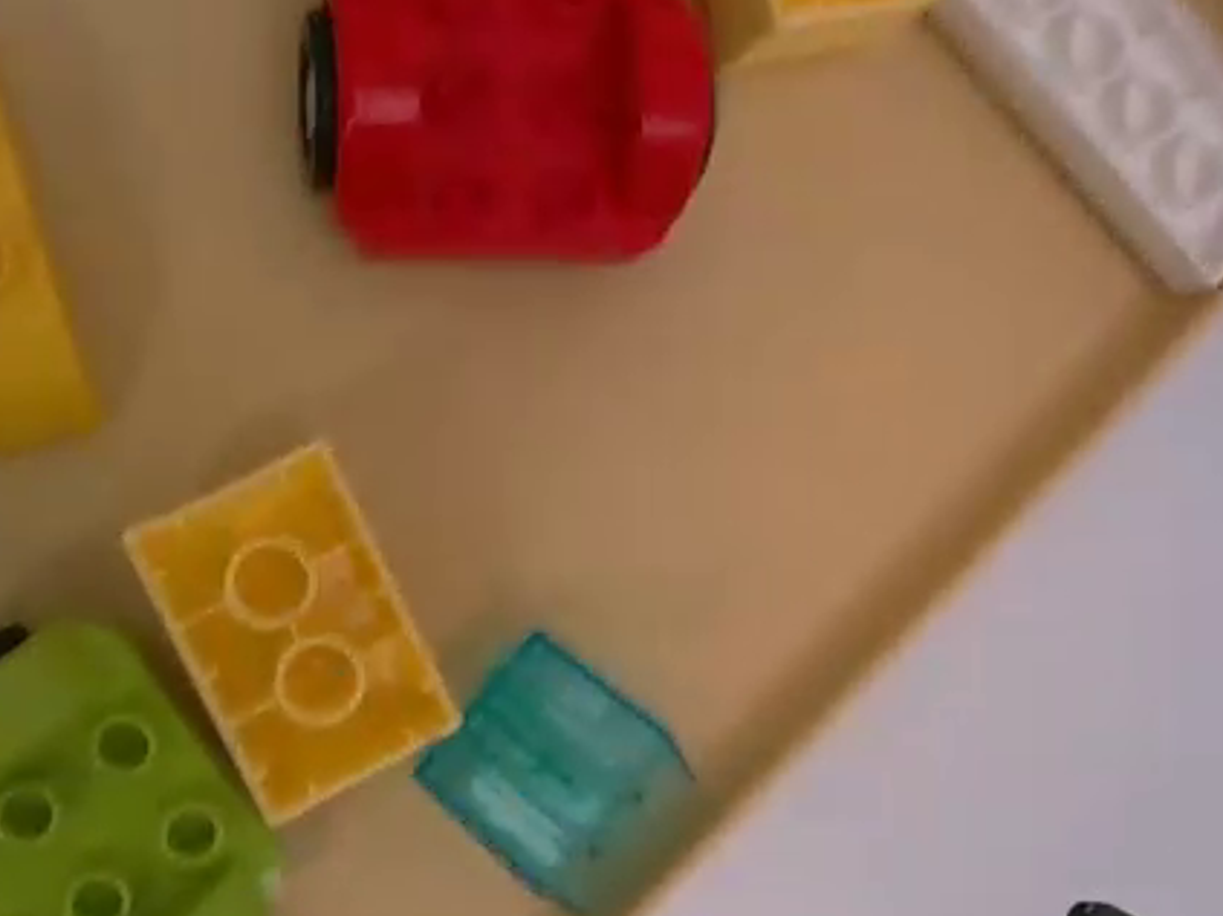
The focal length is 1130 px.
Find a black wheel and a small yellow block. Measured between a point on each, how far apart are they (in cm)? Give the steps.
Black wheel: at (322, 36), depth ~ 16.2 cm
Small yellow block: at (276, 599), depth ~ 16.6 cm
Gap across the image ~ 8.2 cm
Depth gap = 16.6 - 16.2 = 0.4 cm
Distance = sqrt(gap across the image**2 + depth gap**2) = sqrt(8.2**2 + 0.4**2) = 8.2 cm
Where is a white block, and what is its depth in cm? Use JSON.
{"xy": [1059, 10], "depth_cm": 20.5}
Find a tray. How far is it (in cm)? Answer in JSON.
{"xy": [718, 458], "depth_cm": 20.3}
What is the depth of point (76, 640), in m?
0.16
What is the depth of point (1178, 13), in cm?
21.1
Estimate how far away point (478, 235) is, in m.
0.17
